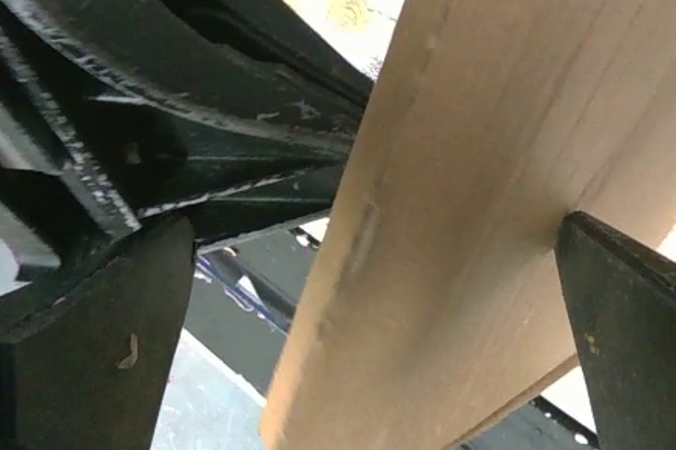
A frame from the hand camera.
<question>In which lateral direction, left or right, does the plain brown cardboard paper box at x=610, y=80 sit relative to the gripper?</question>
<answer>Should be right.</answer>
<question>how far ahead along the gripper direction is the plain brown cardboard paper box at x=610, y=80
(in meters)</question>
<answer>0.007 meters in the pointing direction.</answer>
